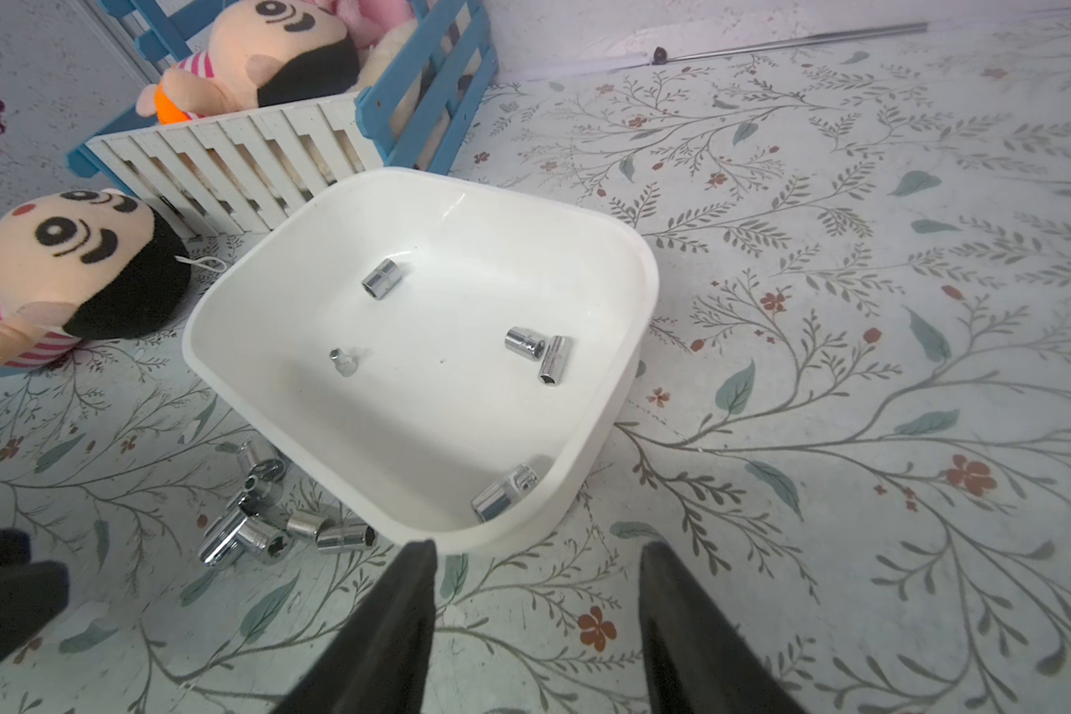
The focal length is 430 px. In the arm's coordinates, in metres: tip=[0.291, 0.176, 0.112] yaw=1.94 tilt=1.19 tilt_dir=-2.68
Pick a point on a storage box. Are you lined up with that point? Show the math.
Storage box: pixel (649, 283)
Spot straight below the gripper: (592, 637)
Gap right in the image ~ 0.041 m
Gap up in the image ~ 0.109 m
Image right, in the arm's axes = (cos(yaw), sin(yaw)) = (cos(1.94), sin(1.94)) = (-0.361, 0.933)
Image up, in the arm's axes = (-sin(yaw), cos(yaw)) = (-0.933, -0.361)
Move = gap right * image right + gap up * image up = 0.041 * (-0.361, 0.933) + 0.109 * (-0.933, -0.361) = (-0.116, -0.001) m
Target = tip + move = (0.291, 0.176) + (-0.116, -0.001) = (0.175, 0.175) m
Distance to move = sqrt((-0.116)**2 + (-0.001)**2) = 0.116 m
Lined up (within 0.02 m)? 0.116 >= 0.02, so no
